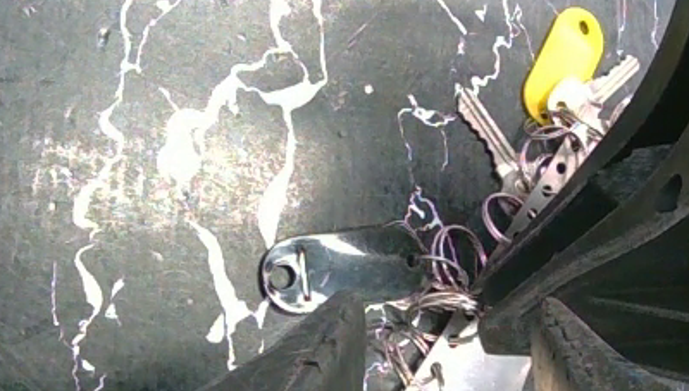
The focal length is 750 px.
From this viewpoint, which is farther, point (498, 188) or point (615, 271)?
point (498, 188)

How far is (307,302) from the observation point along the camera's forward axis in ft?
0.698

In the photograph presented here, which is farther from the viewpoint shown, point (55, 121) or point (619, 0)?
point (619, 0)

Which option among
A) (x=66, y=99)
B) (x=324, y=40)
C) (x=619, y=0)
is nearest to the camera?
(x=66, y=99)

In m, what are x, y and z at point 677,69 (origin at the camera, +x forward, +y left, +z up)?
(0.170, -0.080, 0.030)

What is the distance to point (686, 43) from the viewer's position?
16.6 centimetres

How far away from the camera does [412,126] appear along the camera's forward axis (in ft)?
0.763

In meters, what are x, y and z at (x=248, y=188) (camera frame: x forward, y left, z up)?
(0.211, 0.025, 0.002)

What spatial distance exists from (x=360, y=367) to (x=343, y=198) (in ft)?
0.274

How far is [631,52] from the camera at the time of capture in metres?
0.273

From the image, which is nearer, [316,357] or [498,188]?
[316,357]

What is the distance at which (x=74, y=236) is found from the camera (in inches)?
7.62

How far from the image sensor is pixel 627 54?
0.890 feet

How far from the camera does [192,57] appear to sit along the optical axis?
0.210 metres

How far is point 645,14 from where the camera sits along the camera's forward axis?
0.911ft

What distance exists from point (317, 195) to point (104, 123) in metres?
0.059

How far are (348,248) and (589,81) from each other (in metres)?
0.111

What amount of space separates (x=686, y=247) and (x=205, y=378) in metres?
0.126

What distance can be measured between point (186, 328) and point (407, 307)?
64mm

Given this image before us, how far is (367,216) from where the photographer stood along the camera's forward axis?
0.732ft

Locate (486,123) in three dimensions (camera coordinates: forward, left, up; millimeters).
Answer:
(242, -47, 24)

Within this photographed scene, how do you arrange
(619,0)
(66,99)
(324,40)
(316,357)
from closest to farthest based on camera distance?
(316,357), (66,99), (324,40), (619,0)

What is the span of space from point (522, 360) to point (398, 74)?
0.100 meters
